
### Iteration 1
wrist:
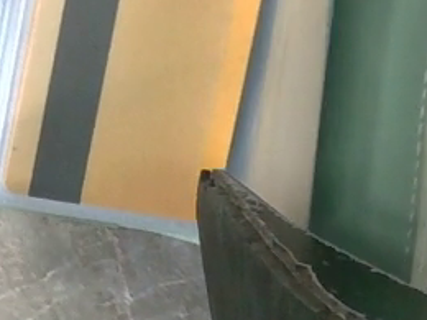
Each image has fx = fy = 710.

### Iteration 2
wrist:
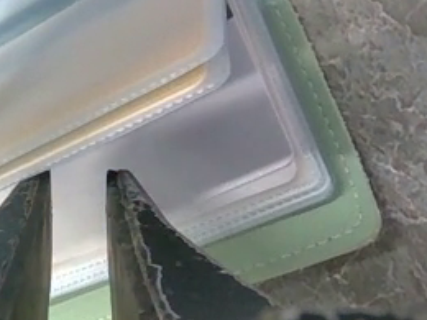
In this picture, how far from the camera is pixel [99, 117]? Seen from the camera, pixel [99, 117] lies at a depth of 0.128 metres.
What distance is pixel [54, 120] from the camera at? The depth of pixel [54, 120] is 0.134 metres.
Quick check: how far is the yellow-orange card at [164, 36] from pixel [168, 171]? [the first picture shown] Straight-line distance, the yellow-orange card at [164, 36] to pixel [168, 171]: 0.033 metres.
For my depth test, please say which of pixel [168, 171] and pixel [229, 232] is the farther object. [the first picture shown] From the camera's viewpoint, the farther of pixel [168, 171] and pixel [229, 232] is pixel [168, 171].

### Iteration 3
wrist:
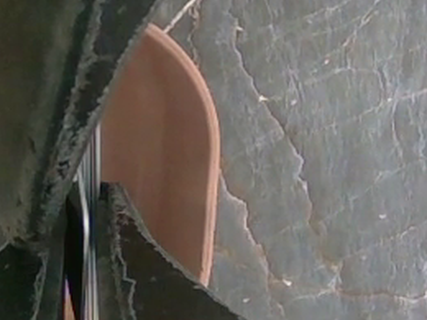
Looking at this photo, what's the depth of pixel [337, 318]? Looking through the camera, pixel [337, 318] is about 0.252 metres away.
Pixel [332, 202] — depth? In camera coordinates, pixel [332, 202] has a depth of 0.235 metres.
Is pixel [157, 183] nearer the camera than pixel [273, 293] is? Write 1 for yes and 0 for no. 1
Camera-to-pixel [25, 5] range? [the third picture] The camera sees pixel [25, 5] at a depth of 0.074 metres.

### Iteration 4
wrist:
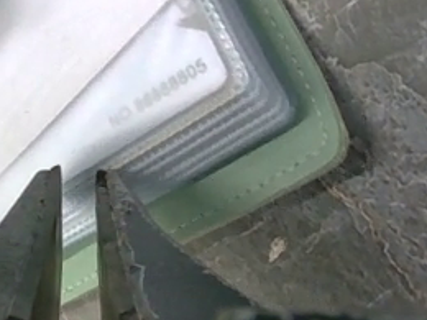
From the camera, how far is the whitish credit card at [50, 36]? In camera coordinates, the whitish credit card at [50, 36] has a depth of 0.148 metres.
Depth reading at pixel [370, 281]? Relative to the camera, pixel [370, 281] sits at a depth of 0.151 metres.
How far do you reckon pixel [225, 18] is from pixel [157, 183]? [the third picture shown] Straight-line distance, pixel [225, 18] to pixel [157, 183]: 0.051 metres.
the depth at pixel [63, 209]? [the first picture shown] The z-distance from the camera to pixel [63, 209] is 0.171 metres.

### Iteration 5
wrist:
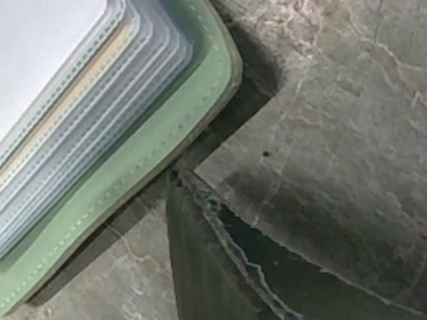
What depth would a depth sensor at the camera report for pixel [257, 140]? Seen from the camera, pixel [257, 140] lies at a depth of 0.153 metres.
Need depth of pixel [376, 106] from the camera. The estimated depth of pixel [376, 106] from the camera is 0.139 metres.

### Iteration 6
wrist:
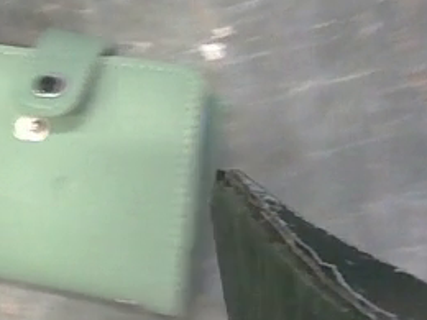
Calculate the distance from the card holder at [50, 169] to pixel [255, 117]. The distance from the card holder at [50, 169] to pixel [255, 117] is 0.073 metres.
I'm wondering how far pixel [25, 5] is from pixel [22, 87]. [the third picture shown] Straight-line distance, pixel [22, 87] to pixel [25, 5]: 0.011 metres.
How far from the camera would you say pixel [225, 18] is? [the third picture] Pixel [225, 18] lies at roughly 0.203 metres from the camera.
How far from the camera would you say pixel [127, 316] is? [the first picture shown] Relative to the camera, pixel [127, 316] sits at a depth of 0.202 metres.
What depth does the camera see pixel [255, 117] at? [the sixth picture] Pixel [255, 117] has a depth from the camera of 0.246 metres.
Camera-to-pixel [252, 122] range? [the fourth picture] In camera coordinates, pixel [252, 122] has a depth of 0.141 metres.
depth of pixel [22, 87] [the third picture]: In camera coordinates, pixel [22, 87] has a depth of 0.081 metres.
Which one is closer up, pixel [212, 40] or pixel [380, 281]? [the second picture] Between pixel [212, 40] and pixel [380, 281], the one more in the foreground is pixel [212, 40].
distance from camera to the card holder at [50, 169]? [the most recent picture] The range from the camera to the card holder at [50, 169] is 0.217 metres.
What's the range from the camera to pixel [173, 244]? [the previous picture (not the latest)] The depth at pixel [173, 244] is 0.138 metres.
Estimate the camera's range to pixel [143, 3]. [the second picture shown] The camera sees pixel [143, 3] at a depth of 0.152 metres.
